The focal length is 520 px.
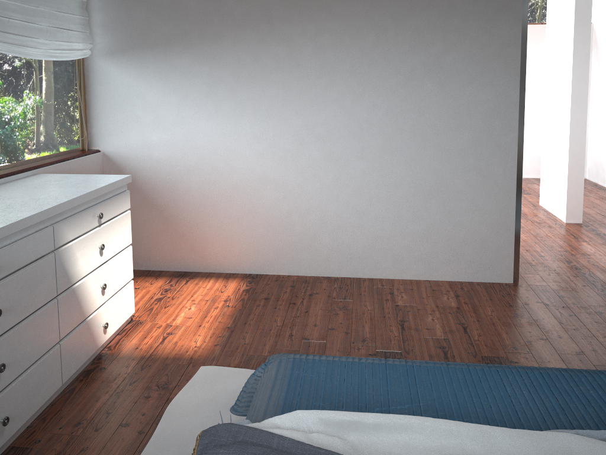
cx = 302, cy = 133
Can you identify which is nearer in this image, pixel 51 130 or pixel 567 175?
pixel 51 130

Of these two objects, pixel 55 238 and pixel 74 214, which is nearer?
pixel 55 238

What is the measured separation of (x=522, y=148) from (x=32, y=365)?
10.2 ft

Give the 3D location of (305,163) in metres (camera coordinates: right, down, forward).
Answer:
(0.02, 0.21, 3.70)

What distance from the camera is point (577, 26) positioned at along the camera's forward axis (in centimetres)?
493

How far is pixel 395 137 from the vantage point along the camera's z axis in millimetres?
3611

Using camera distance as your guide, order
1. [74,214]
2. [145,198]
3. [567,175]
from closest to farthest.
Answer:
[74,214], [145,198], [567,175]

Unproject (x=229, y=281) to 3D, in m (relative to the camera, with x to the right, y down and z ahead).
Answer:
(-0.53, 1.05, 3.70)

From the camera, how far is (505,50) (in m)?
3.47

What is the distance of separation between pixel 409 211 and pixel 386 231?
0.72 ft

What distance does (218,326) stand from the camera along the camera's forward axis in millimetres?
3016

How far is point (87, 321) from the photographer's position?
8.37ft

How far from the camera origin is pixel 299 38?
11.9 ft

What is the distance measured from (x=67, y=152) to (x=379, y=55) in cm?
228

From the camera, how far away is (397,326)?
9.84 feet

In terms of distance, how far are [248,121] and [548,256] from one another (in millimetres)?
2639

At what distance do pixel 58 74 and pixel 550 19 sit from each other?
4.85m

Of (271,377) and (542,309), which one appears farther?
(542,309)

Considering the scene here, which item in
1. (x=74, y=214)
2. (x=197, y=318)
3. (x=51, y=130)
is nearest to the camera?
(x=74, y=214)

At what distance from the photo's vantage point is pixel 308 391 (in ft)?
6.13

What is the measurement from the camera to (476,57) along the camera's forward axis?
11.5ft

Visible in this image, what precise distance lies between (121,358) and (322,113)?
196cm

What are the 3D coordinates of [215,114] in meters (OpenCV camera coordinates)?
(-0.63, -0.14, 3.75)
